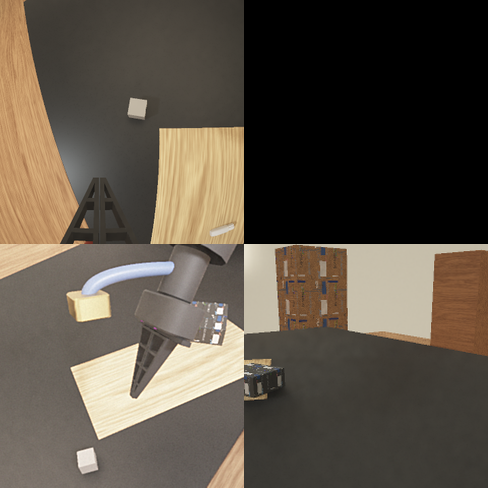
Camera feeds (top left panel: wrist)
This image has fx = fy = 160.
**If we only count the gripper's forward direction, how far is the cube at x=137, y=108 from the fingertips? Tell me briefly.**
The along-axis distance from the fingertips to the cube at x=137, y=108 works out to 15.8 centimeters.

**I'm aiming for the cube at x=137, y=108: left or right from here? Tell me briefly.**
The cube at x=137, y=108 lies to the gripper's right.

